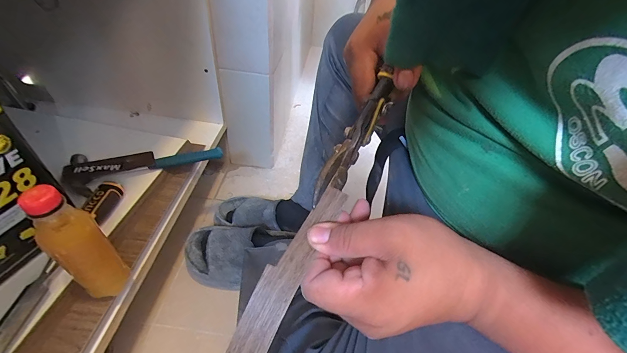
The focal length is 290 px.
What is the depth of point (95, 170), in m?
0.52
